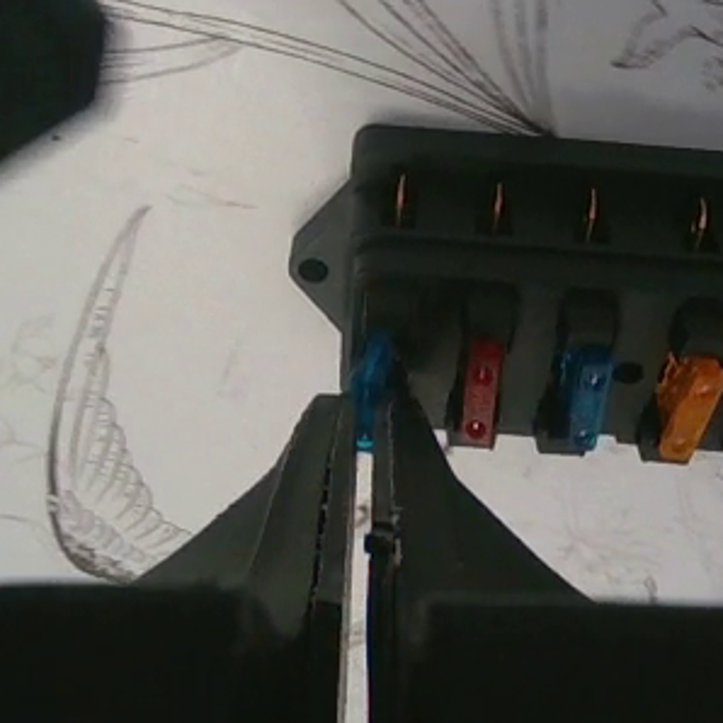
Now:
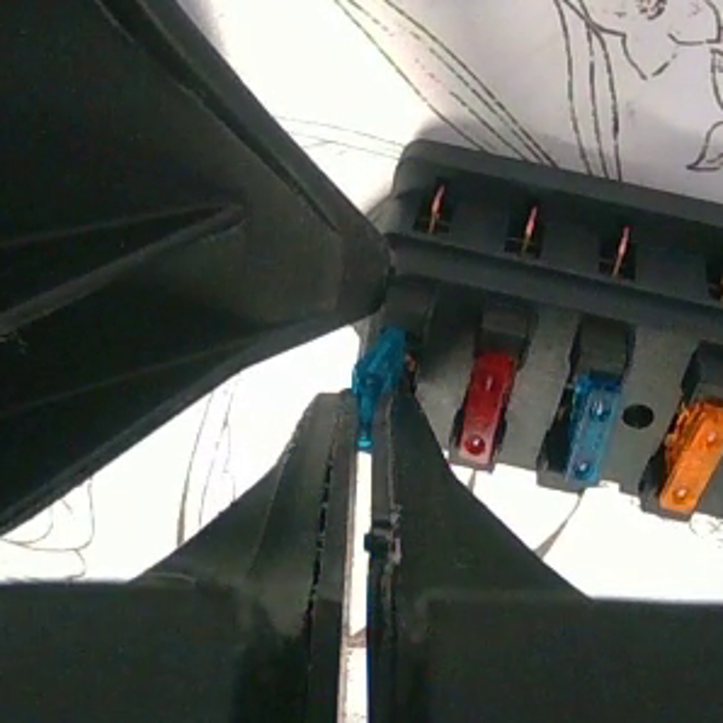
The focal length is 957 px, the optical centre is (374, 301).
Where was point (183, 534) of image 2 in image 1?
[54, 465]
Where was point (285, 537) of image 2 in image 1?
on the gripper
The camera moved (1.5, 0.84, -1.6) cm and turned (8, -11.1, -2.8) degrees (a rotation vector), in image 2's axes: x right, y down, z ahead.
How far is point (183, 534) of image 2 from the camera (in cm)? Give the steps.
In image 1: (54, 465)
Lens distortion: small
Corrected for the turn = (54, 465) rotated by (-8, 11.1, 2.8) degrees = (233, 585)
Parallax in y = 585 - 534 = 51 px
Pixels from centre = 585 - 301 = 284 px
Depth = (focal length · move down - pixels from centre · move ahead) / parallax = (957 · 0.84 - 284 · (-1.6)) / 51 = (803.88 - (-454.4)) / 51 = 1258.28 / 51 = 24.7 cm
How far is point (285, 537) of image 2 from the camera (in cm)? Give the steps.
In image 1: it moves with the camera, so can't triangulate
Depth ≈ 8.8 cm
